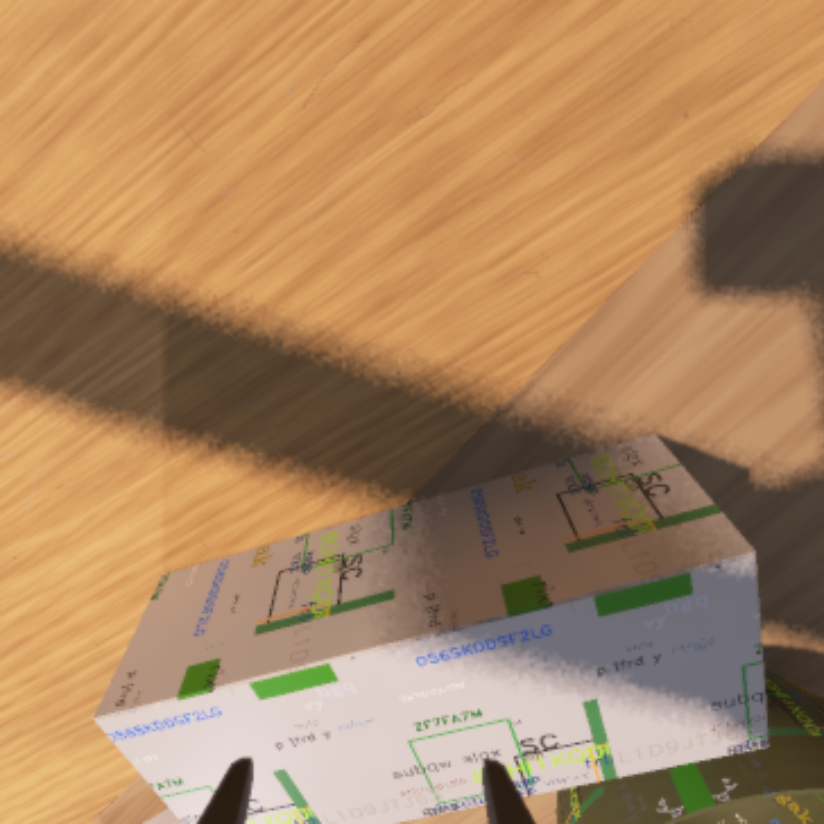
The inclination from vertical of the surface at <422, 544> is 0°.
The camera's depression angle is 65°.
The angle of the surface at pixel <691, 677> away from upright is 90°.
